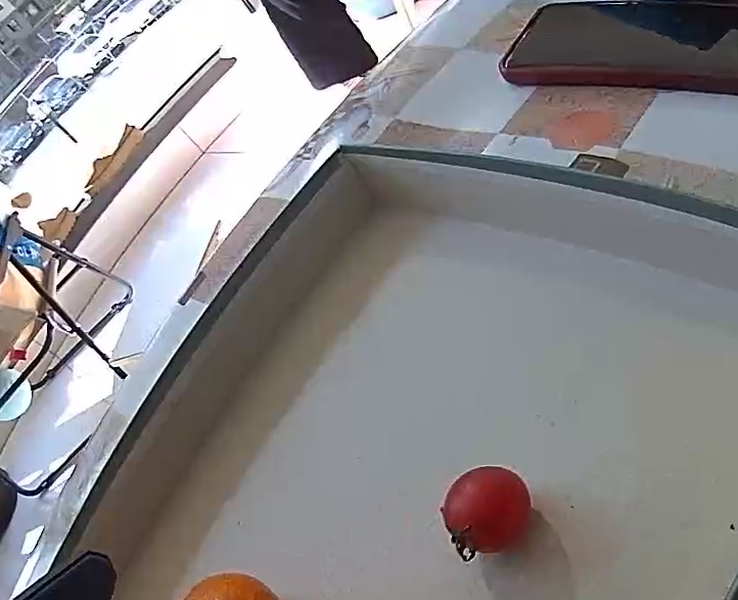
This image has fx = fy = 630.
1. Which is closest to the camera between the point at (17, 90) and the point at (611, 360)?
The point at (611, 360).
2. Which lies at the greater depth: the point at (303, 232) or the point at (90, 369)?
The point at (90, 369).
3. The point at (599, 288) closer than 0.1 meters to the lens?
No.
4. Is the point at (148, 121) more than 5 meters from where the picture was taken?
No.
